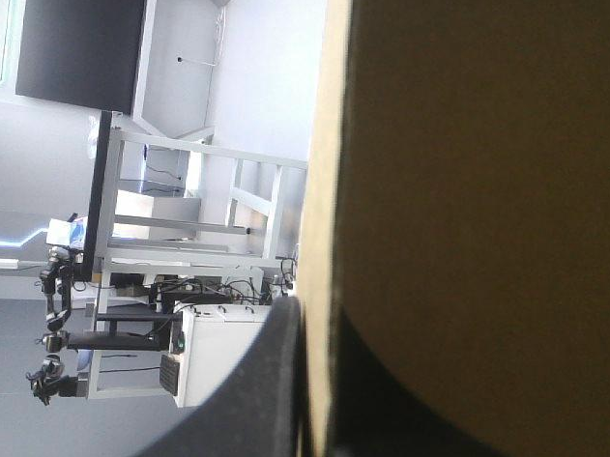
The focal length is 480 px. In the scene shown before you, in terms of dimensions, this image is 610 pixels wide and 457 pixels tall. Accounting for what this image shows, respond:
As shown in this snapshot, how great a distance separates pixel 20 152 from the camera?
360.8 centimetres

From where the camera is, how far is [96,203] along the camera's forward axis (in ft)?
6.82

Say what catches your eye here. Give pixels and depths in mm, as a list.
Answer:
- brown box (461, 189): 93 mm

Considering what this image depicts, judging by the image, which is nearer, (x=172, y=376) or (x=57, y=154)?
(x=172, y=376)

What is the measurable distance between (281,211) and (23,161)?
2291mm

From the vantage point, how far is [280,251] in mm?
2667

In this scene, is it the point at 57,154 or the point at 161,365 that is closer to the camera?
the point at 161,365

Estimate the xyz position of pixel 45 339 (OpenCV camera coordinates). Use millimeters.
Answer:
(-1326, 568, 2501)

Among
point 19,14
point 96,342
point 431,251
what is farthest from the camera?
point 19,14

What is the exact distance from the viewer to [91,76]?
3.61 meters

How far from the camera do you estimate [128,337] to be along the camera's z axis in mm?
2335

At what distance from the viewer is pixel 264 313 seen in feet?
7.75

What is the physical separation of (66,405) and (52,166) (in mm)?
1767

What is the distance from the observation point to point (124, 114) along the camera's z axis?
371.4 cm

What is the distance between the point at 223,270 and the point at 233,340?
0.57 metres

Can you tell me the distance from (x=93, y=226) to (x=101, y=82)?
1.99 m

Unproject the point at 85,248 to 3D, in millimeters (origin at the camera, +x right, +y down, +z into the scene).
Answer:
(-974, 89, 2142)

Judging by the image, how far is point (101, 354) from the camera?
8.285ft
